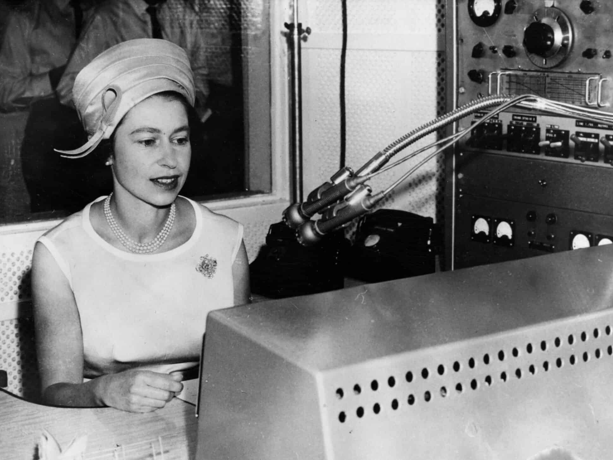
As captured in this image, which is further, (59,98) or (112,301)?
(59,98)

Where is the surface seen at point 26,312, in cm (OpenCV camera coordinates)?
(-95, 28, 251)

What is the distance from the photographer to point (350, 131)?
2.79 metres

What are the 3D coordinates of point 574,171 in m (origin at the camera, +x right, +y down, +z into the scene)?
(0.67, -0.15, 1.86)

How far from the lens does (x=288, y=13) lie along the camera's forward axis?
113 inches

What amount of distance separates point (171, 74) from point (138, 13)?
136 cm

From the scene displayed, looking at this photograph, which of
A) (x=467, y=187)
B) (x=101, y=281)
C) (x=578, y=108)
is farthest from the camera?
(x=467, y=187)

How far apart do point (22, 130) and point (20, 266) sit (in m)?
0.65

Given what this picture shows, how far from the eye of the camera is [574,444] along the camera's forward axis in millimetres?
849

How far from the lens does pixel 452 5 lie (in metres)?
2.11

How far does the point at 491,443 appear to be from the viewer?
30.9 inches

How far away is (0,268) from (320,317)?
6.33ft

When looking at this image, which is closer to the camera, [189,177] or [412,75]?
[412,75]

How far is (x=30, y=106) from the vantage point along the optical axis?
288cm

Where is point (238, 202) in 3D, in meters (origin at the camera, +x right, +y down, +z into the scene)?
(-0.27, -0.11, 2.89)

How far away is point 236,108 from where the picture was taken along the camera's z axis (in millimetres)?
3046

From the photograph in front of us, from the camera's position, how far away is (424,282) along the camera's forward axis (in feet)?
3.05

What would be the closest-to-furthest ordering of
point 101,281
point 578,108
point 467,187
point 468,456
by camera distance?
point 468,456 < point 578,108 < point 101,281 < point 467,187

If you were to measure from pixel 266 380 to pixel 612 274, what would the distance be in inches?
20.1

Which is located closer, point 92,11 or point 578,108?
point 578,108

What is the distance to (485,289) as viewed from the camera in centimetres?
91

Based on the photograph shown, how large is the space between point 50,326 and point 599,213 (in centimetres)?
134

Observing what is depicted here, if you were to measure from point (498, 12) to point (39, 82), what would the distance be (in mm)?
1806
